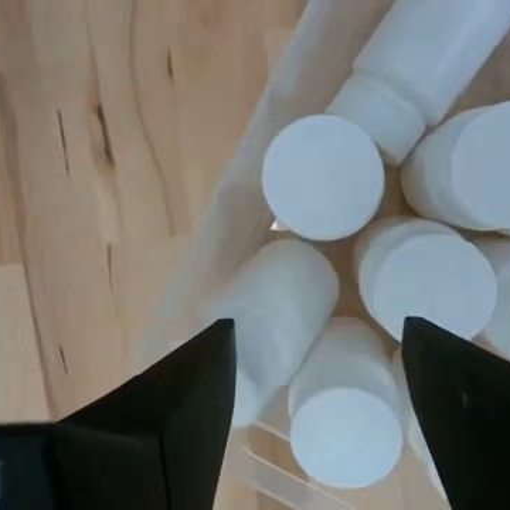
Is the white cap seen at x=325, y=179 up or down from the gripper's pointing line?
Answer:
up
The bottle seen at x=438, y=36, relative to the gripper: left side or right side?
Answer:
right
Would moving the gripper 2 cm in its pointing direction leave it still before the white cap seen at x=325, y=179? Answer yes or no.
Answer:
yes
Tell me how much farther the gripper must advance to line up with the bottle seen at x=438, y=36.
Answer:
roughly 3.0 in
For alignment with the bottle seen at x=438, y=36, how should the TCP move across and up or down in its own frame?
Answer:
right by 1.7 in, up by 2.9 in
